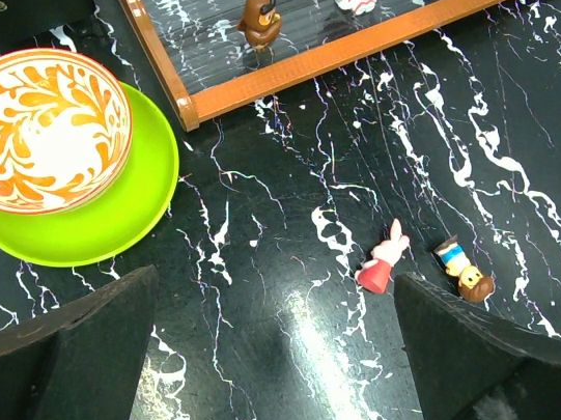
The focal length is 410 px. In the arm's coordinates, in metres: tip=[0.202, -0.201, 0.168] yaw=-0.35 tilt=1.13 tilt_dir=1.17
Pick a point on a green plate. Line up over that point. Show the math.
Green plate: at (87, 234)
Spot straight below the gripper: (257, 308)
Gap right in the image ≈ -0.127 m
Gap up in the image ≈ 0.051 m
Image right, in the arm's axes = (cos(yaw), sin(yaw)) = (cos(-0.35), sin(-0.35)) = (0.939, -0.343)
Image up, in the arm's axes = (-sin(yaw), cos(yaw)) = (0.343, 0.939)
Move = gap right × image right + gap up × image up = -0.127 × (0.939, -0.343) + 0.051 × (0.343, 0.939) = (-0.102, 0.091) m
Target = tip + move = (0.202, -0.201) + (-0.102, 0.091) = (0.100, -0.110) m
Length of the move = √((-0.102)² + 0.091²) = 0.137 m
Lined up already (within 0.02 m)? 0.137 ≥ 0.02, so no
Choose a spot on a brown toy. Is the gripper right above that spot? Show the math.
Brown toy: at (259, 22)
Spot straight below the gripper: (257, 308)
Gap right in the image ≈ -0.006 m
Gap up in the image ≈ 0.203 m
Image right, in the arm's axes = (cos(yaw), sin(yaw)) = (cos(-0.35), sin(-0.35)) = (0.939, -0.343)
Image up, in the arm's axes = (-sin(yaw), cos(yaw)) = (0.343, 0.939)
Move = gap right × image right + gap up × image up = -0.006 × (0.939, -0.343) + 0.203 × (0.343, 0.939) = (0.064, 0.193) m
Target = tip + move = (0.202, -0.201) + (0.064, 0.193) = (0.266, -0.008) m
Length of the move = √(0.064² + 0.193²) = 0.203 m
Lined up (within 0.02 m)? 0.203 ≥ 0.02, so no
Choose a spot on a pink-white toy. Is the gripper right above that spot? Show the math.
Pink-white toy: at (372, 276)
Spot straight below the gripper: (257, 308)
Gap right in the image ≈ 0.083 m
Gap up in the image ≈ 0.023 m
Image right, in the arm's axes = (cos(yaw), sin(yaw)) = (cos(-0.35), sin(-0.35)) = (0.939, -0.343)
Image up, in the arm's axes = (-sin(yaw), cos(yaw)) = (0.343, 0.939)
Move = gap right × image right + gap up × image up = 0.083 × (0.939, -0.343) + 0.023 × (0.343, 0.939) = (0.086, -0.007) m
Target = tip + move = (0.202, -0.201) + (0.086, -0.007) = (0.288, -0.208) m
Length of the move = √(0.086² + (-0.007)²) = 0.086 m
Lined up (within 0.02 m)? 0.086 ≥ 0.02, so no
